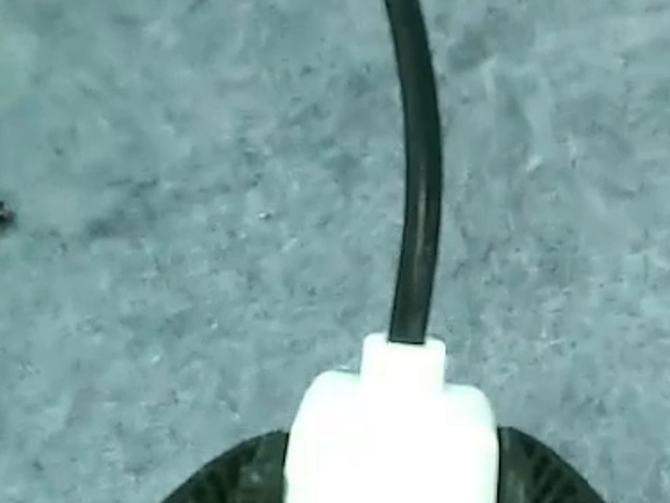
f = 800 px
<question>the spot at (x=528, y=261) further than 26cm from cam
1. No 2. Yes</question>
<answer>1</answer>
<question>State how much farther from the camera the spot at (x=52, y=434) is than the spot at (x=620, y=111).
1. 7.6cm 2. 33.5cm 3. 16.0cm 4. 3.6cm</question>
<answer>4</answer>
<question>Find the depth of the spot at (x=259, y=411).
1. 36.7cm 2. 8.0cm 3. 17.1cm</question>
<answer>3</answer>
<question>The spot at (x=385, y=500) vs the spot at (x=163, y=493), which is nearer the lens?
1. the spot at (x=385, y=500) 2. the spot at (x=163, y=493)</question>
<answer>1</answer>
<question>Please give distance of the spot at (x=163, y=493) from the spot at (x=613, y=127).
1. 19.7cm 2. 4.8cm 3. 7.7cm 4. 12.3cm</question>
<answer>4</answer>
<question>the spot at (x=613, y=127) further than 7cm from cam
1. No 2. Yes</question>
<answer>2</answer>
